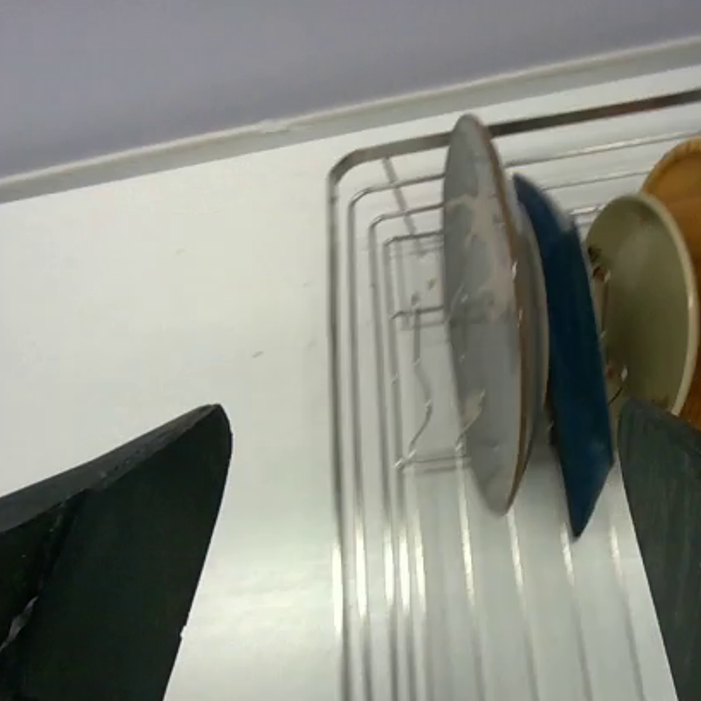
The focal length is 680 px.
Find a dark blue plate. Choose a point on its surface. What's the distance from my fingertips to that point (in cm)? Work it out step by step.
Where the fingertips would meet: pixel (423, 416), depth ≈ 14.9 cm
Dark blue plate: pixel (578, 400), depth ≈ 35.1 cm
Forward = object depth − fingertip depth = 35.1 − 14.9 = 20.2 cm
Right of the fingertips ≈ 7.3 cm
Down from the fingertips ≈ 1.8 cm
Distance = √(forward² + right² + down²) = √(20.2² + 7.3² + 1.8²) = 21.6 cm
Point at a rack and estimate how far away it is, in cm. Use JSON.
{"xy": [484, 624], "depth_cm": 42.0}
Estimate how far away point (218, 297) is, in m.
0.546
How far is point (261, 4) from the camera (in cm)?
50.6
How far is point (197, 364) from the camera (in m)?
0.525
